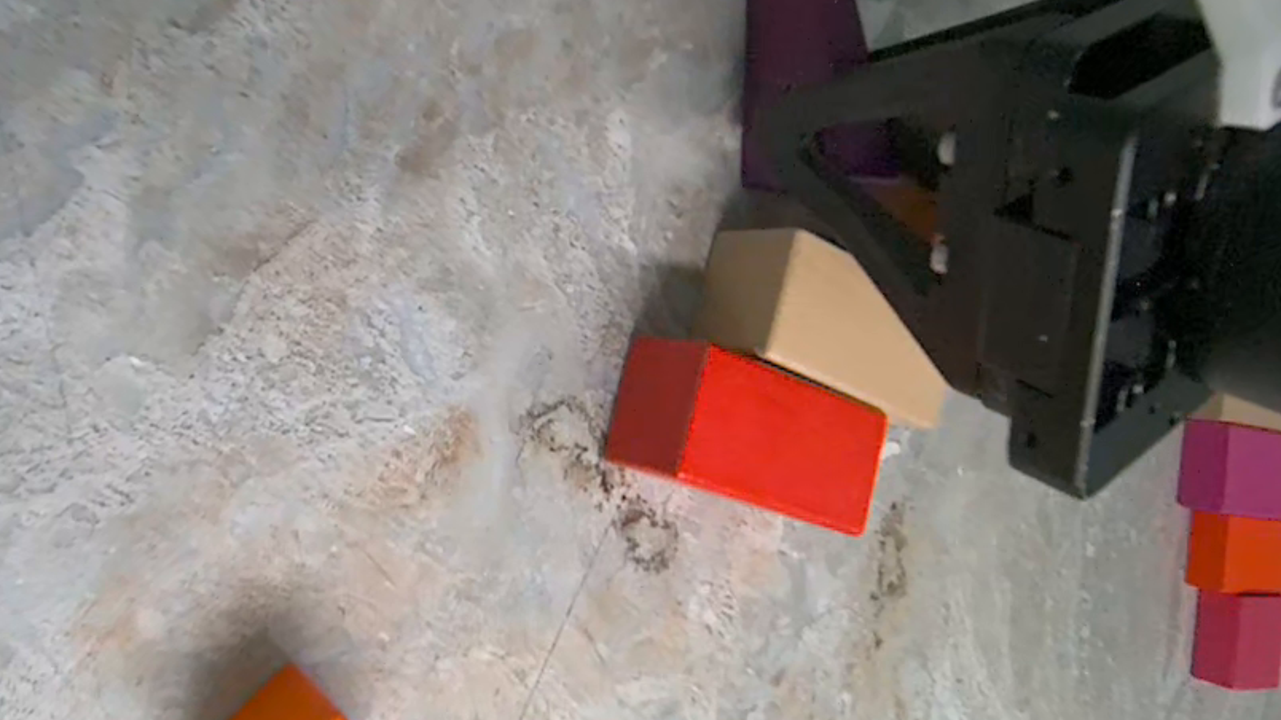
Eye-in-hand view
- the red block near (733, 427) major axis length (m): 0.065
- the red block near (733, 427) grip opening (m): 0.029
